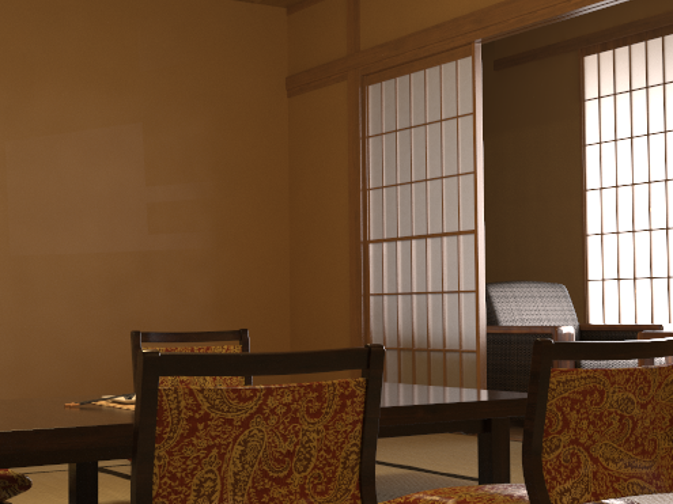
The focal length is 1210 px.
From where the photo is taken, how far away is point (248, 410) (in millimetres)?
2156

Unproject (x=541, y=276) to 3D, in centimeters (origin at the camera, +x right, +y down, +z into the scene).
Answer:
(136, 16, 797)

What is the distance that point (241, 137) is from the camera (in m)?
7.28

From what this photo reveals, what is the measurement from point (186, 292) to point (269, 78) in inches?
56.5

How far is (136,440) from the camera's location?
2091 millimetres

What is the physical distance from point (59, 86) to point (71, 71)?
115 mm

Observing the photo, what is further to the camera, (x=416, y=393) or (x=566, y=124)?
(x=566, y=124)

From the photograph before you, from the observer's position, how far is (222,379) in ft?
15.5

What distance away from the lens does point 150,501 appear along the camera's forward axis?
2.10 m

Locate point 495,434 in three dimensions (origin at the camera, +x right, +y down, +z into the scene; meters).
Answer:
(0.46, 0.53, 3.51)

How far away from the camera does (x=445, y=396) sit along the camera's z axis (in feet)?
11.7

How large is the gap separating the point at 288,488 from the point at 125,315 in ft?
15.6

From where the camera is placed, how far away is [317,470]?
2246 millimetres

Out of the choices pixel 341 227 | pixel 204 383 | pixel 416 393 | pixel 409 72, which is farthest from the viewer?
pixel 341 227

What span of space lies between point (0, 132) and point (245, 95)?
1.52m

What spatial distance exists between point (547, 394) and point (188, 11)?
5.07 metres

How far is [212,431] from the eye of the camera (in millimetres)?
2135

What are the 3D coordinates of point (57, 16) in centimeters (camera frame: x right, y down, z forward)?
(-154, -130, 669)

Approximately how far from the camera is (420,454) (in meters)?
5.11

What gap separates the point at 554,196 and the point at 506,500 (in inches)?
207

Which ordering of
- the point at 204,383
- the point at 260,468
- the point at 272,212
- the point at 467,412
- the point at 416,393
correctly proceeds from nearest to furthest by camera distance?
the point at 260,468 < the point at 467,412 < the point at 416,393 < the point at 204,383 < the point at 272,212

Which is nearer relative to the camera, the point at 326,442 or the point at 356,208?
the point at 326,442

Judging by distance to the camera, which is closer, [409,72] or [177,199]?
[409,72]
